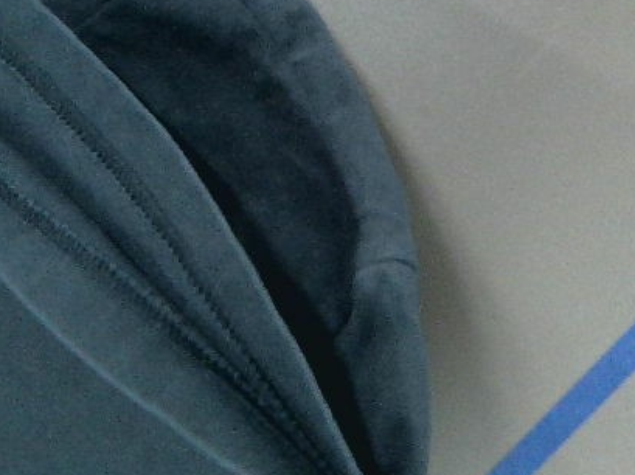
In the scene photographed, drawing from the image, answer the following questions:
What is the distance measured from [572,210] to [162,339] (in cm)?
12.8

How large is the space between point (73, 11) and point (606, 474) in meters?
0.224

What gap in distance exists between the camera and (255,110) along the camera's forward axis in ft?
0.744

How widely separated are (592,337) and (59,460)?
0.177 metres

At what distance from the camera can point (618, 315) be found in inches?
8.72

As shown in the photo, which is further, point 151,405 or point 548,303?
point 548,303

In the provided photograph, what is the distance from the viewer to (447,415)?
23.4 centimetres

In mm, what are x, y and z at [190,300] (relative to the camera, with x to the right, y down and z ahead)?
(-36, 17, 203)

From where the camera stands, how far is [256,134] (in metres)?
0.227

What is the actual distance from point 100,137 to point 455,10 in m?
0.115

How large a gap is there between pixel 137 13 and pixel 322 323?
0.115m

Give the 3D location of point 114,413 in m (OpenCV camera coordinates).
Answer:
(-0.066, 0.057, 0.237)

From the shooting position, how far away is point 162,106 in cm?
23.0

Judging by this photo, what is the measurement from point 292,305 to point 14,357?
0.100m

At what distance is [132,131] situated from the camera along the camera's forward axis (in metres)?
0.215

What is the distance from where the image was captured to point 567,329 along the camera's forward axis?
0.224 metres

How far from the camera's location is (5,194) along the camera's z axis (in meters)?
0.217

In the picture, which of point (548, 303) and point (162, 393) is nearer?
point (162, 393)

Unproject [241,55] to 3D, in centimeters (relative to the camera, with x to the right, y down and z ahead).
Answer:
(-2.4, -5.8, 22.7)

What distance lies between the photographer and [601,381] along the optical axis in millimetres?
225

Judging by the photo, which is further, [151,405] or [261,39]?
[261,39]
